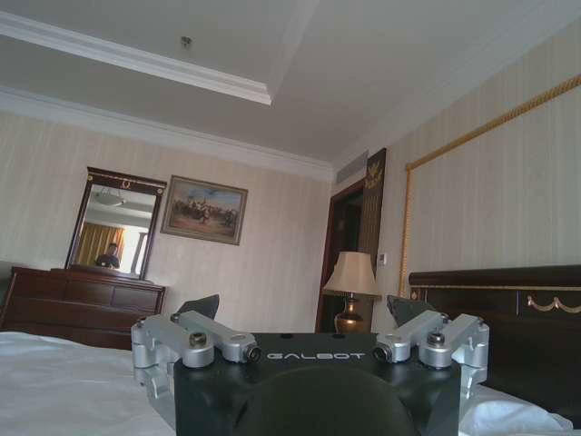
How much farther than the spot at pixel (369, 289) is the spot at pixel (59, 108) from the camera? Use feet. 3.1
